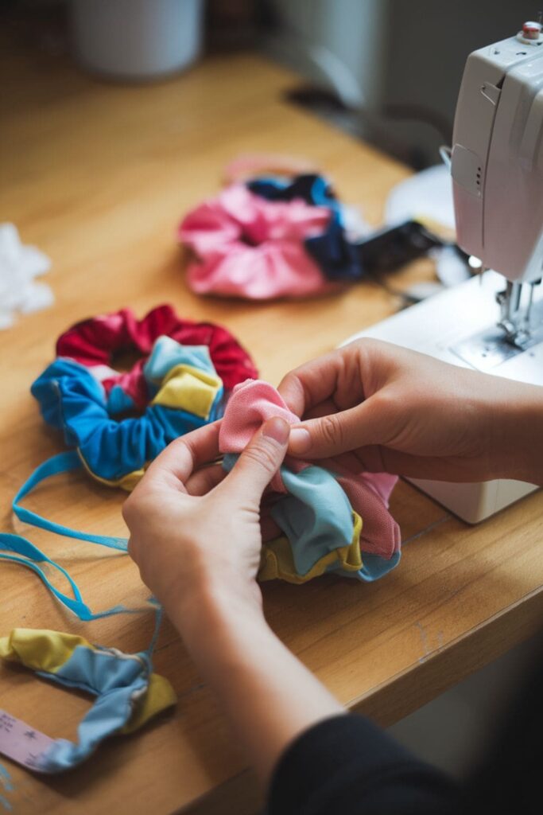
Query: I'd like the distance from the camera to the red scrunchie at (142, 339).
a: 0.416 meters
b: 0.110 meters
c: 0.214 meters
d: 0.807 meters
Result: d: 0.807 meters
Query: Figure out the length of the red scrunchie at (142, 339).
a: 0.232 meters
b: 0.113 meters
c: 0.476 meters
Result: b: 0.113 meters
